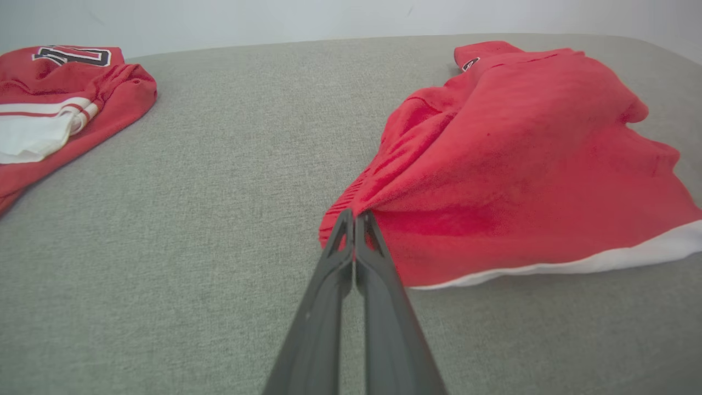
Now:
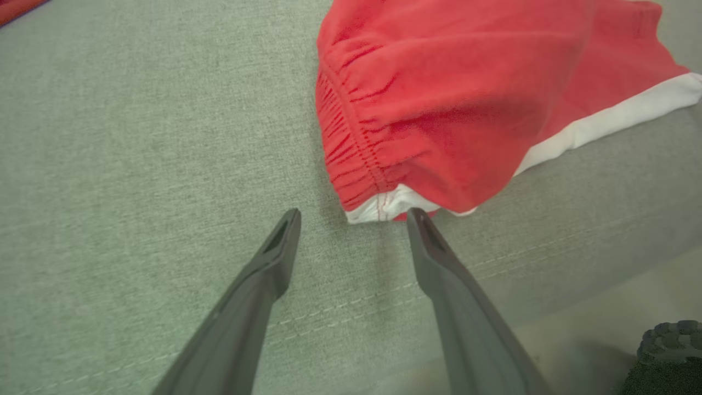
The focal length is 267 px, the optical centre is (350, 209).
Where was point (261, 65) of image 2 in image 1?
[297, 216]
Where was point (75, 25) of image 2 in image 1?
[146, 161]
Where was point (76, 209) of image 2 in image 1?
[133, 353]
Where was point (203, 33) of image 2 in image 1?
[251, 180]
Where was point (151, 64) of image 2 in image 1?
[206, 210]
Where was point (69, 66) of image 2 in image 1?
[138, 206]
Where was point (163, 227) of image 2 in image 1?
[203, 378]
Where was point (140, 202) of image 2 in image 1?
[186, 351]
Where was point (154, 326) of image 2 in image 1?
out of view
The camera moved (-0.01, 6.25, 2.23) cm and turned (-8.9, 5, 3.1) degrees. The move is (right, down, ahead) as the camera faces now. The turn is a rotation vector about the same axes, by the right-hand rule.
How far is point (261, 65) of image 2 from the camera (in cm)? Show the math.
In image 1: (297, 216)
Lens distortion: small
With the camera's turn undone = (297, 216) rotated by (8.9, -5, -3.1) degrees = (271, 178)
Parallax in y = 178 - 65 = 113 px
Pixels from centre = 178 - 209 = -31 px
Depth = (focal length × move down - pixels from centre × move ahead) / parallax = (267 × 6.25 - (-31) × 2.23) / 113 = (1668.75 - (-69.13)) / 113 = 1737.88 / 113 = 15.4 cm
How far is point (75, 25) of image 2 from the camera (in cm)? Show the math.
In image 1: (146, 161)
Lens distortion: too large to triangulate
Depth ≈ 16.1 cm
